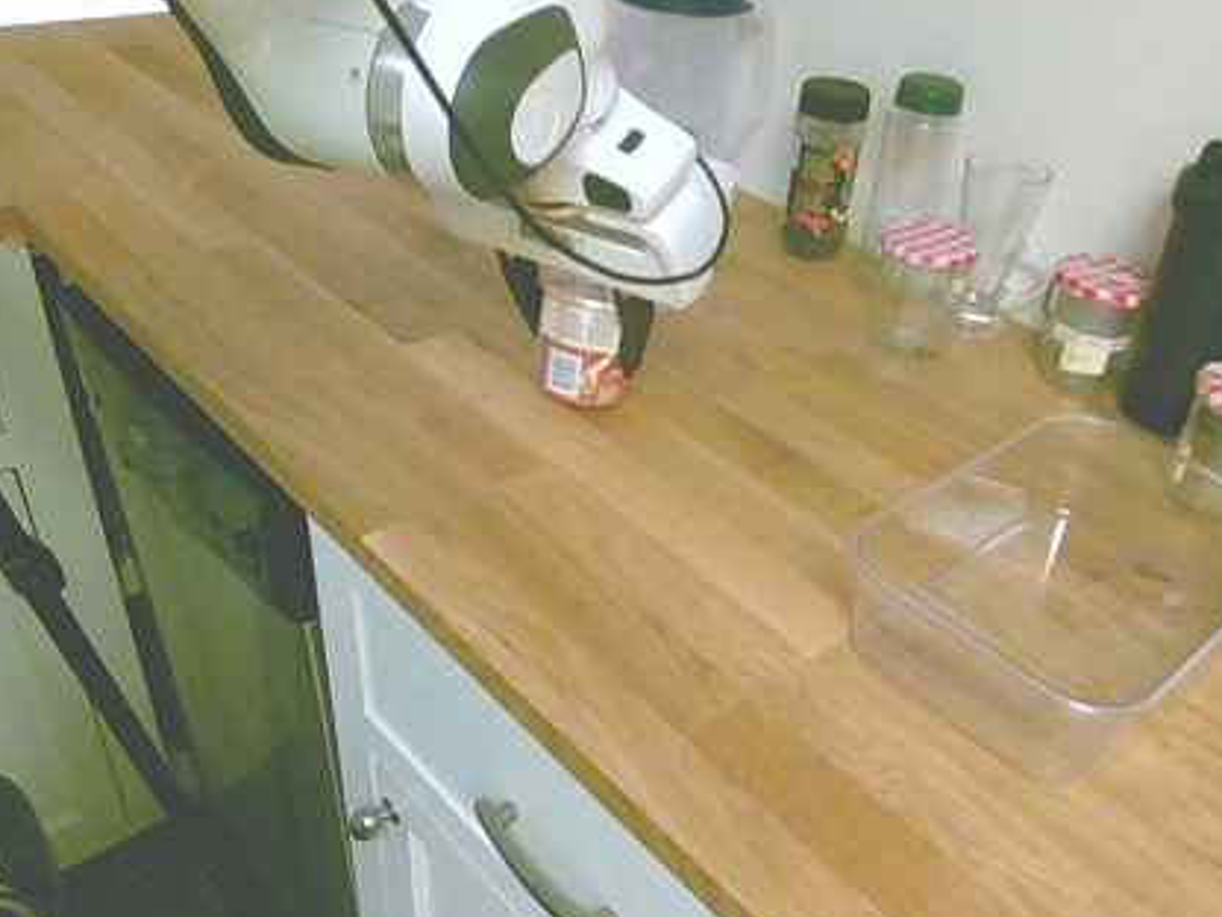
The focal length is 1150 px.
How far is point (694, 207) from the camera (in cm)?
70.3
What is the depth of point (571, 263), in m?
0.760
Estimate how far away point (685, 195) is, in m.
0.699
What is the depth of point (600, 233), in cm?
72.8
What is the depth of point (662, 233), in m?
0.687
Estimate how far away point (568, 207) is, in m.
0.711
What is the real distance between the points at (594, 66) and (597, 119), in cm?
3.0
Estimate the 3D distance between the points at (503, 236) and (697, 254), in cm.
14.4
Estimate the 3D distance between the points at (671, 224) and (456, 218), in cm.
17.9
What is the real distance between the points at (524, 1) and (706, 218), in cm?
18.7
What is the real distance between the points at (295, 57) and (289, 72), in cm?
0.8
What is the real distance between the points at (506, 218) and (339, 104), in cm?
20.0
